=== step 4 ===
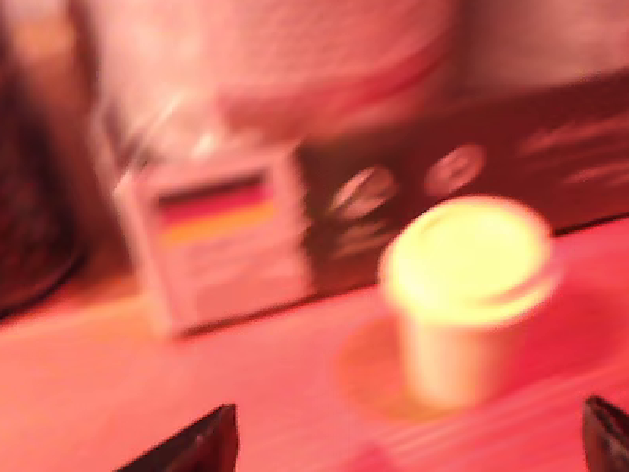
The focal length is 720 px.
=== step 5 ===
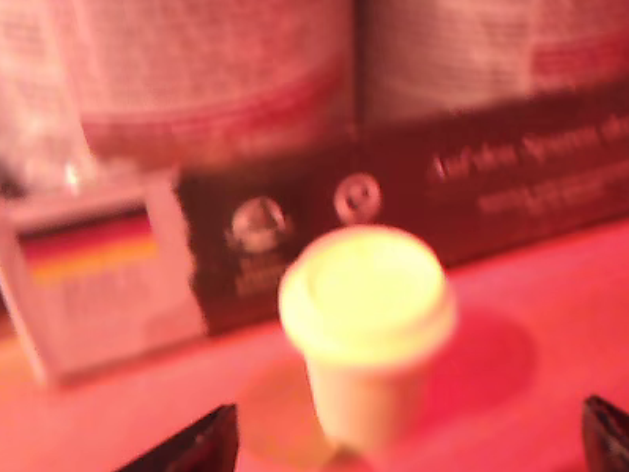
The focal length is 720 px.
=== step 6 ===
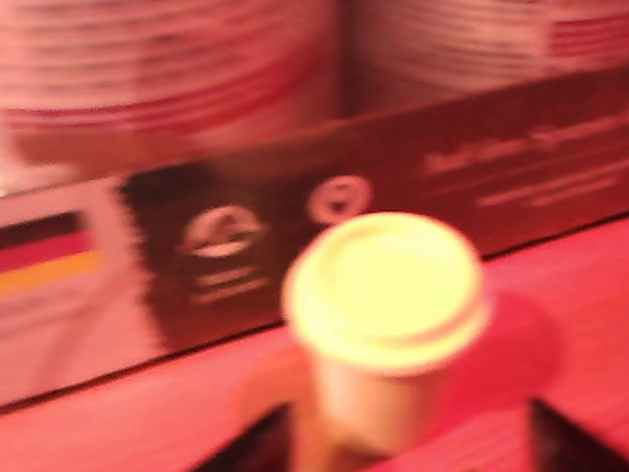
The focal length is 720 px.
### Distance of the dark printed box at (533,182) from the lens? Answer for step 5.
0.209 m

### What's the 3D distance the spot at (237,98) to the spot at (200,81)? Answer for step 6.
0.009 m

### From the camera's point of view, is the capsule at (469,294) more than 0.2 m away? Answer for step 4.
no

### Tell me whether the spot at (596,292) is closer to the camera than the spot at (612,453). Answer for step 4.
no

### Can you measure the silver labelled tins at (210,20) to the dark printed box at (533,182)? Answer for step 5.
0.107 m

